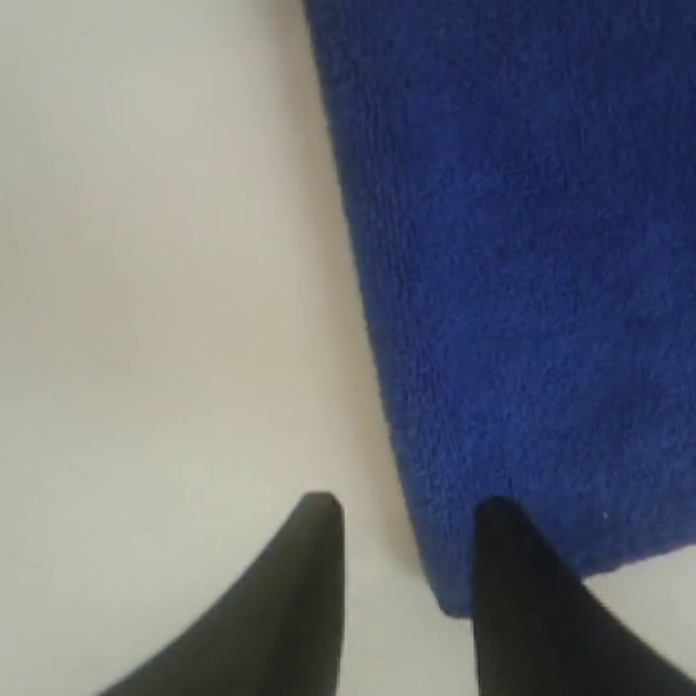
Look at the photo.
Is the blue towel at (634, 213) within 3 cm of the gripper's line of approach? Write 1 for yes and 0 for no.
0
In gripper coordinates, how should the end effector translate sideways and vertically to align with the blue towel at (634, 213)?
right: 4.6 cm; up: 4.3 cm
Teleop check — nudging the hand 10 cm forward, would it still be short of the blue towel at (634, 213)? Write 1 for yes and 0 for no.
0
